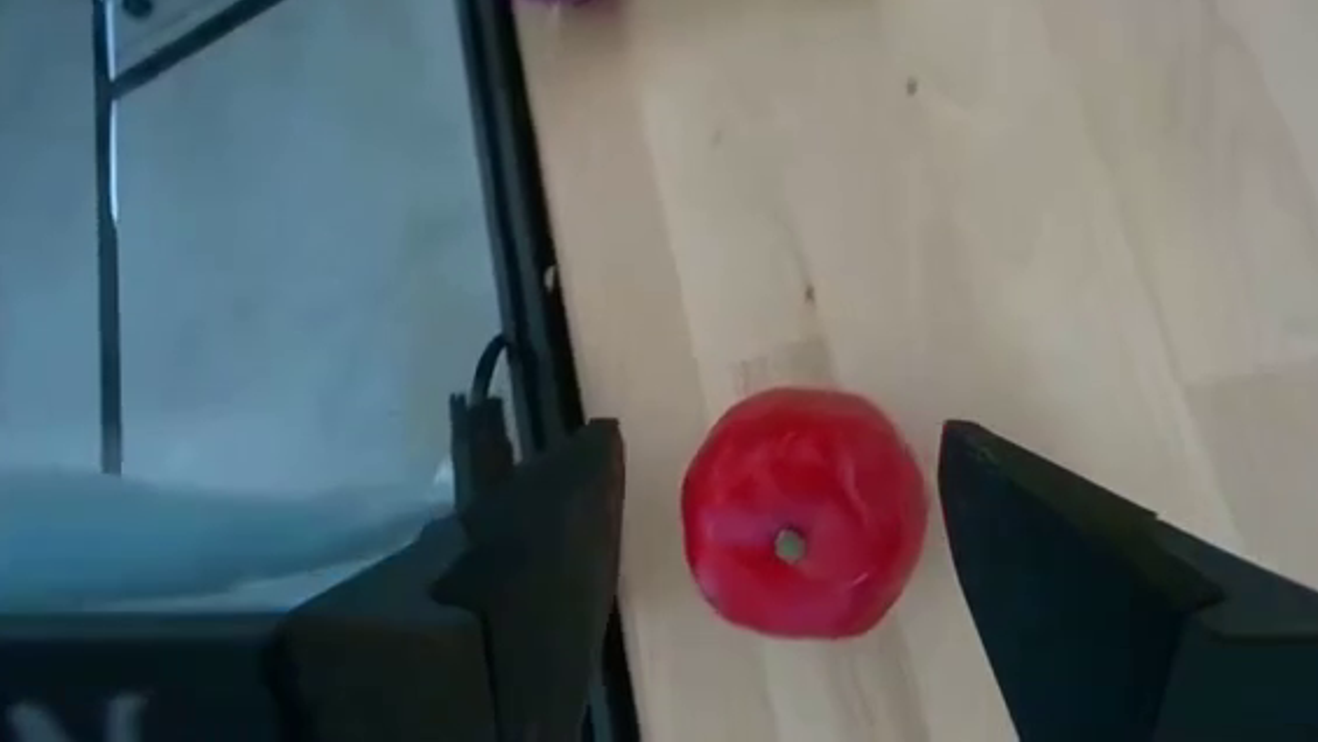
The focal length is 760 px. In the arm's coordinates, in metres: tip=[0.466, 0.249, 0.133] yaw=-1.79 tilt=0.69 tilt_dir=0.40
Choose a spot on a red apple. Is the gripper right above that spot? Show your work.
Red apple: pixel (803, 514)
Spot straight below the gripper: (914, 457)
Error right in the image ~ -0.025 m
Error up in the image ~ -0.014 m
Image right, in the arm's axes = (cos(yaw), sin(yaw)) = (cos(-1.79), sin(-1.79)) = (-0.217, -0.976)
Image up, in the arm's axes = (-sin(yaw), cos(yaw)) = (0.976, -0.217)
Move = error right * image right + error up * image up = -0.025 * (-0.217, -0.976) + (-0.014) * (0.976, -0.217) = (-0.008, 0.027) m
Goal = tip + move = (0.466, 0.249) + (-0.008, 0.027) = (0.458, 0.276) m
Distance to move = sqrt((-0.008)**2 + 0.027**2) = 0.028 m
Lined up (within 0.02 m)? 0.028 >= 0.02, so no
